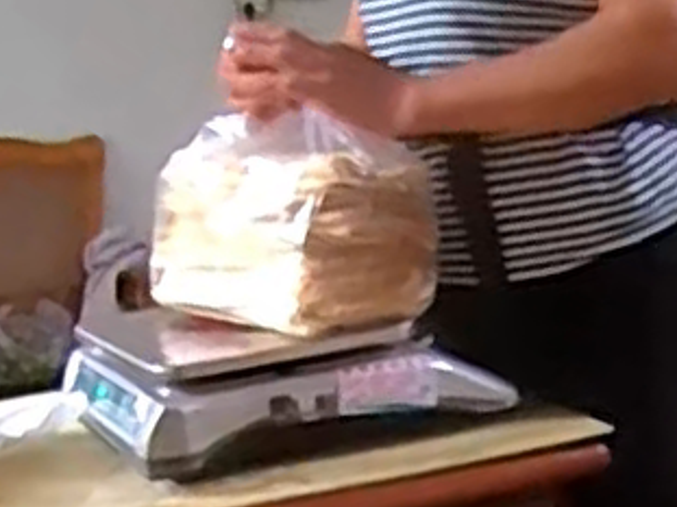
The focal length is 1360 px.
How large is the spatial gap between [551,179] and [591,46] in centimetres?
13.2

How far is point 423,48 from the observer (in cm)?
125.8

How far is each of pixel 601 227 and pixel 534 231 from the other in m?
0.06

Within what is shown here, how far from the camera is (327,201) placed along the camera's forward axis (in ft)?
3.72

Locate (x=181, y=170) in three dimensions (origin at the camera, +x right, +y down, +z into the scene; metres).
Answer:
(-0.146, -0.077, 1.263)

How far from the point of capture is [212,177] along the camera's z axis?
48.45 inches

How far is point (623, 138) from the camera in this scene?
1.21m

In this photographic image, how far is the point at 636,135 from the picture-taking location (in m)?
1.21

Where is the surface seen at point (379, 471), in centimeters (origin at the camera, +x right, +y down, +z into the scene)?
(3.4, 17.9, 112.5)

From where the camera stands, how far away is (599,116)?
1.18m

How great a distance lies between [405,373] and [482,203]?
19.3 centimetres

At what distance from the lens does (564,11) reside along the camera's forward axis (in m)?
1.19

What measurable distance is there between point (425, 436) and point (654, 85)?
35.5 cm

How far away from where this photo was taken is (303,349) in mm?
1150

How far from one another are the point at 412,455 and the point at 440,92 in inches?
12.08

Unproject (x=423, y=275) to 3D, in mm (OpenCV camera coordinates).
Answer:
(73, 19, 1181)

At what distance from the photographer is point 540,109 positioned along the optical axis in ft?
3.82

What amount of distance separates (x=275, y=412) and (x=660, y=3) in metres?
0.47
